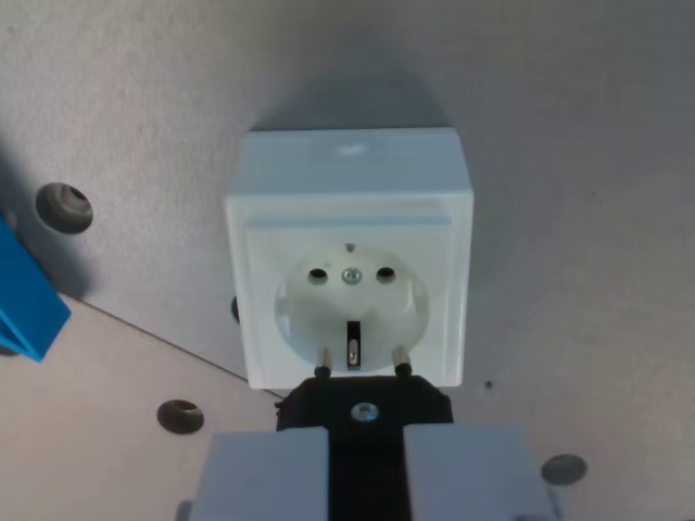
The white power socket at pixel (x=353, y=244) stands 47 mm high.
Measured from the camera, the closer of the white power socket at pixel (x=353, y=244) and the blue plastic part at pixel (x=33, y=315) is the white power socket.
